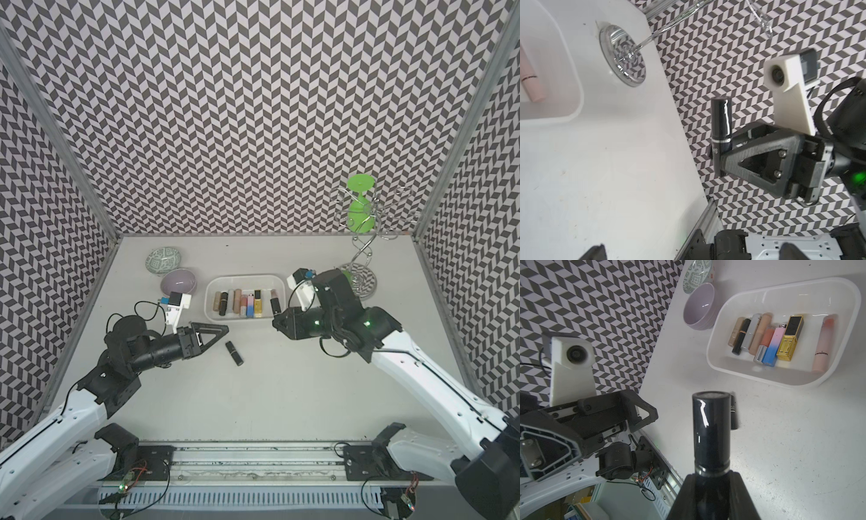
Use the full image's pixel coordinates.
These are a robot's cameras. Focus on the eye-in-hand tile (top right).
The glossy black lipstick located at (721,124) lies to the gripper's right.
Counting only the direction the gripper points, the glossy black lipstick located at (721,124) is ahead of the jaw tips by 0.11 meters.
